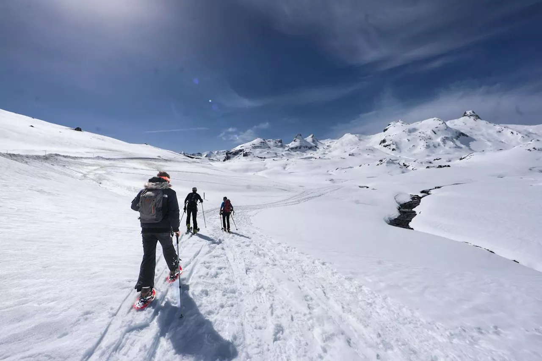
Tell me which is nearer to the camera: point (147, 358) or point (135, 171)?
point (147, 358)

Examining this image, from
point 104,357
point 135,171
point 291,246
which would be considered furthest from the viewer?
point 135,171

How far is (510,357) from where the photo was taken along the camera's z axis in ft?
14.6

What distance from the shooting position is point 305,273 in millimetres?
7734

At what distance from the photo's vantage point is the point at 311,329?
4.71m

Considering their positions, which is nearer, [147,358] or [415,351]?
[147,358]

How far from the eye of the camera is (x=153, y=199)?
15.5ft

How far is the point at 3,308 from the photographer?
12.1ft

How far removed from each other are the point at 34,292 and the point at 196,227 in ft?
24.0

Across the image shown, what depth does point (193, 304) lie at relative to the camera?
195 inches

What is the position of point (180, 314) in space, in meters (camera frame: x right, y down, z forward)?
(-1.94, 2.87, 4.55)

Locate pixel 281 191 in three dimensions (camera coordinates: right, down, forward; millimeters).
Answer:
(2127, 2344, 43625)

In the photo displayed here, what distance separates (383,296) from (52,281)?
8.60 m

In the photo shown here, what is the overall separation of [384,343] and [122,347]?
505 cm

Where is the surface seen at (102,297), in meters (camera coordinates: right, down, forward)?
(-3.68, 2.56, 4.65)

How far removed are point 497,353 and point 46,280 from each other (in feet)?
32.6

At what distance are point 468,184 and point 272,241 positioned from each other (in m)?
62.1

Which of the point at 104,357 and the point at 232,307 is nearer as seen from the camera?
the point at 104,357

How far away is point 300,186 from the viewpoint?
55.5 m

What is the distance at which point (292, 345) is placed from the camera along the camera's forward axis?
4203 millimetres

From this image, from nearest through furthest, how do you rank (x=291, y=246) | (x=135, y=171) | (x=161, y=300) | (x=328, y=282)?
(x=161, y=300)
(x=328, y=282)
(x=291, y=246)
(x=135, y=171)

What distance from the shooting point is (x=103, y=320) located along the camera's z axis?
404 cm

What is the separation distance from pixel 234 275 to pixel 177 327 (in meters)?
2.72
